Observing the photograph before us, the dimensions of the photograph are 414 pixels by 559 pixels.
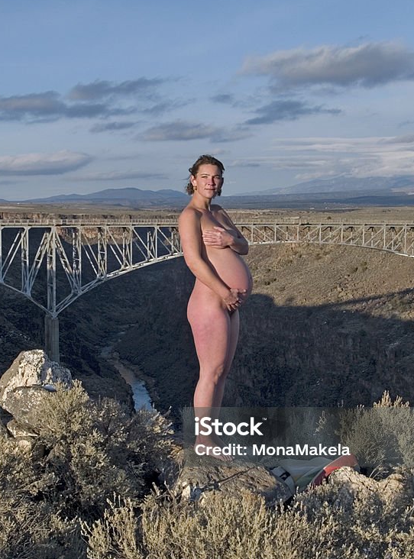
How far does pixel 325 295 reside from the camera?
2256 inches

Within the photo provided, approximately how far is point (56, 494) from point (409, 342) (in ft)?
131

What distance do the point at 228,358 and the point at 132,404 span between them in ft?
95.4

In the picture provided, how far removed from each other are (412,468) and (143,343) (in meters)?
50.6

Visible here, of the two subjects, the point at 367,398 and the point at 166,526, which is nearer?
the point at 166,526

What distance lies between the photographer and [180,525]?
5412 mm

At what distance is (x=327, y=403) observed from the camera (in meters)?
39.3

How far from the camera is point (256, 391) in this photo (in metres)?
44.1

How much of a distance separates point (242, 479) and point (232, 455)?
1.68ft

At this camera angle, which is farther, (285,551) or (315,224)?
(315,224)

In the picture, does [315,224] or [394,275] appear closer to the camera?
[315,224]

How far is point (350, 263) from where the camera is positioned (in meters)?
64.4

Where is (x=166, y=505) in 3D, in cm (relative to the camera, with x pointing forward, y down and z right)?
(651, 199, -35)

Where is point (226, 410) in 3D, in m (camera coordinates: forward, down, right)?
(9.12, 1.60, 0.24)

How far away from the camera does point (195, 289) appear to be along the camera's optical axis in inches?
317

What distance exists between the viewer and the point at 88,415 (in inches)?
317

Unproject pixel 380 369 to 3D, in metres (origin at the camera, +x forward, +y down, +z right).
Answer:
(42.73, 5.14, 9.91)

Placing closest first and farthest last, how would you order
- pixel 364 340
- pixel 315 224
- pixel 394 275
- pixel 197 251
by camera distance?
pixel 197 251 < pixel 315 224 < pixel 364 340 < pixel 394 275

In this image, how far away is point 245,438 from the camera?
8898mm

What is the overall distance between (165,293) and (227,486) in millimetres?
63942

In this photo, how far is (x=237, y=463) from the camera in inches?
316

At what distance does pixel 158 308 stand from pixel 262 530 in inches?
2425

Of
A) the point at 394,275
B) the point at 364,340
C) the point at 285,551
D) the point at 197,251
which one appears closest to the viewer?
the point at 285,551
